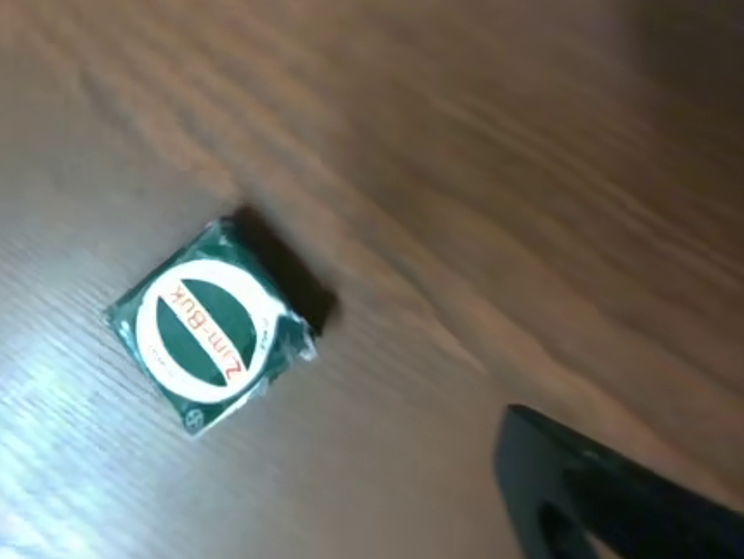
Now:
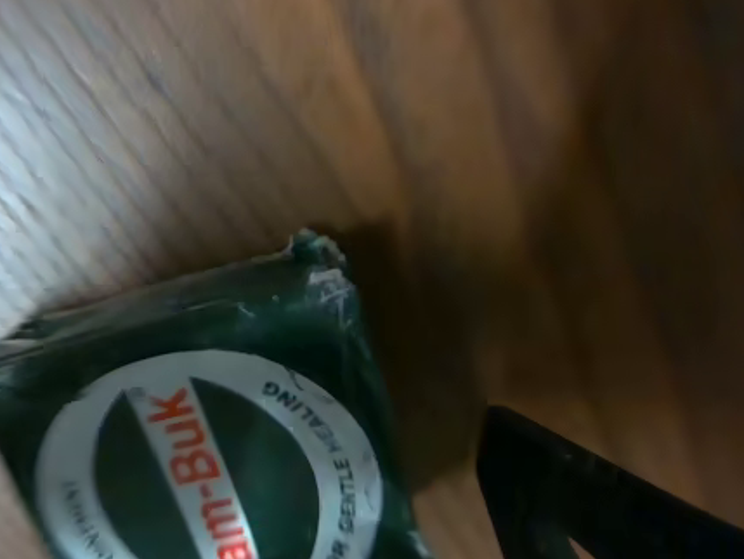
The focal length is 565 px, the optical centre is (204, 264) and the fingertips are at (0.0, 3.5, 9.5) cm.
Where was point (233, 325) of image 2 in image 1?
[187, 252]
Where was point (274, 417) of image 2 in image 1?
[216, 284]
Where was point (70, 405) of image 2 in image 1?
[140, 308]
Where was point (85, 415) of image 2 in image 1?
[148, 312]
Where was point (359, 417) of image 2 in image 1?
[246, 270]
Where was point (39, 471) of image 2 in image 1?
[138, 345]
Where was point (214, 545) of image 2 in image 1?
[219, 353]
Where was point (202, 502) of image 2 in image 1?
[207, 336]
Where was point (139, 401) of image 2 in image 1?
[165, 297]
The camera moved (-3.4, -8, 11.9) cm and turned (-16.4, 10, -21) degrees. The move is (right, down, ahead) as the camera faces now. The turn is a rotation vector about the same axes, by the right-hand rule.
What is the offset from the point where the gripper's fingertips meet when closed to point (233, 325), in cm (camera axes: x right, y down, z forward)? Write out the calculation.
Match in image 1: (187, 252)
Lens distortion: small
Without the rotation = (187, 252) rotated by (16.4, -10, 21) degrees = (122, 61)
Shift in y = 61 - 325 = -264 px
Pixels from centre = 61 - 264 = -203 px
Depth = (focal length × move down - pixels from centre × move ahead) / shift = (565 × (-8) - (-203) × 11.9) / (-264) = (-4520 - (-2415.7)) / (-264) = -2104.3 / (-264) = 8.0 cm
Right of the camera = (x - centre x) × depth / focal length = (233 - 204) × 8.0 / 565 = 0.4 cm
Down from the camera = (y - centre y) × depth / focal length = (325 - 264) × 8.0 / 565 = 0.9 cm
From the fingertips = (right, down, depth) - fingertips = (0.4, 0.9, 8.0) - (0.0, 3.5, 9.5) = (0.4, -2.6, -1.5) cm
Between the fingers? no
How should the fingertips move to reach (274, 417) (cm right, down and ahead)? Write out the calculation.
Match in image 1: (216, 284)
Lens distortion: small
Without the rotation = (216, 284) rotated by (16.4, -10, 21) degrees = (139, 106)
Shift in y = 106 - 417 = -311 px
Pixels from centre = 106 - 264 = -158 px
Depth = (focal length × move down - pixels from centre × move ahead) / shift = (565 × (-8) - (-158) × 11.9) / (-311) = (-4520 - (-1880.2)) / (-311) = -2639.8 / (-311) = 8.5 cm
Right of the camera = (x - centre x) × depth / focal length = (274 - 204) × 8.5 / 565 = 1.1 cm
Down from the camera = (y - centre y) × depth / focal length = (417 - 264) × 8.5 / 565 = 2.3 cm
From the fingertips = (right, down, depth) - fingertips = (1.1, 2.3, 8.5) - (0.0, 3.5, 9.5) = (1.1, -1.2, -1.0) cm
Between the fingers? maybe
